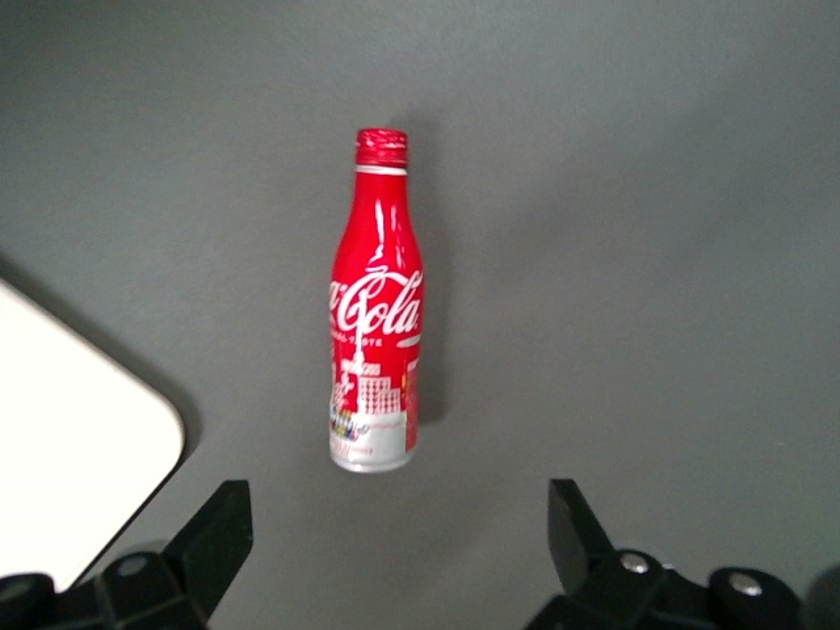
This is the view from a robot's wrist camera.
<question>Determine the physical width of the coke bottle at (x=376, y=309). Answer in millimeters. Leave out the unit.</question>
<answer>51</answer>
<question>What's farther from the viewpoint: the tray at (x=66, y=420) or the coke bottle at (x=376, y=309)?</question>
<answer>tray</answer>
